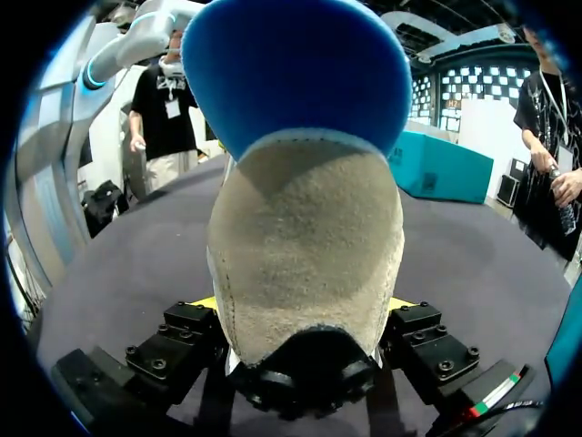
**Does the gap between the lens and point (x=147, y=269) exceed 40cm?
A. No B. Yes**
A

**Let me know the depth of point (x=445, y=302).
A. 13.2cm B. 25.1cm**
A

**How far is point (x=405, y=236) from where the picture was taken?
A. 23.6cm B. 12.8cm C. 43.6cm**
A

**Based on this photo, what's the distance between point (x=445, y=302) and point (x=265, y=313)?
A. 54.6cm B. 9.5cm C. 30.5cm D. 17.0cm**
D

